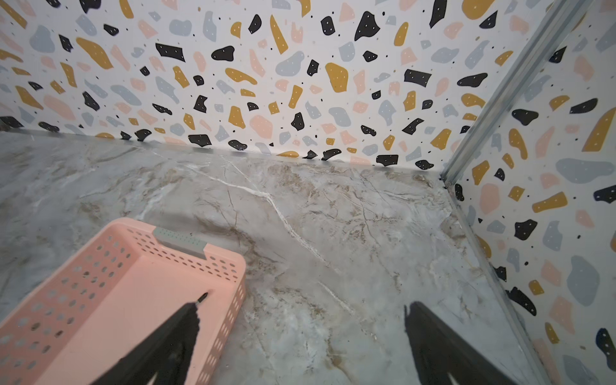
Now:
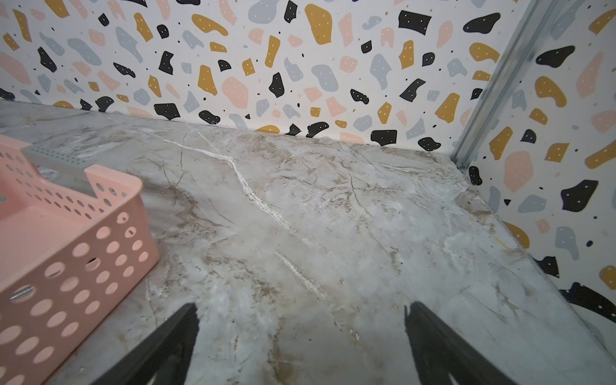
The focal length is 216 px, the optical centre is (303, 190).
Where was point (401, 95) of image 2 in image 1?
[403, 130]
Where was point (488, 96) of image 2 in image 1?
[475, 131]
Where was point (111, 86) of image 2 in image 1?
[149, 121]
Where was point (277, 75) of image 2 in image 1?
[299, 114]
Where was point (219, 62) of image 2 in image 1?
[248, 103]
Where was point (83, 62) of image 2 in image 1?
[124, 103]
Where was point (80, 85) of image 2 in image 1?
[120, 121]
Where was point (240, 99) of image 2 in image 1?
[265, 131]
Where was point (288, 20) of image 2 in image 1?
[310, 74]
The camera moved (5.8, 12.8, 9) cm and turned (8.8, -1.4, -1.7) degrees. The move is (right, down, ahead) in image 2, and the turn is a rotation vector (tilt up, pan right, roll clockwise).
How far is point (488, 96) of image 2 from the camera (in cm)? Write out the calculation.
Same point in image 1: (475, 131)
Lens distortion: small
With the camera's turn undone = (475, 131) rotated by (-8.8, 1.4, 1.7) degrees = (480, 170)
Shift in y = 170 − 96 = 74 px
Pixels from centre = 170 − 190 = -20 px
Depth = (focal length × move down − pixels from centre × move ahead) ÷ shift = (216 × 12.8 − (-20) × 9) ÷ 74 = (2764.8 − (-180)) ÷ 74 = 2944.8 ÷ 74 = 39.8 cm
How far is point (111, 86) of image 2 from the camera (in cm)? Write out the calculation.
Same point in image 1: (149, 121)
Lens distortion: small, but non-square pixels can throw off triangulation
Estimated depth ≈ 47.5 cm
